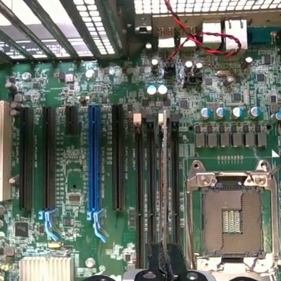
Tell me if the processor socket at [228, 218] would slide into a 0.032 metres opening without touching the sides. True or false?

False.

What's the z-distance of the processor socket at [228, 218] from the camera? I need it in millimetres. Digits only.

242

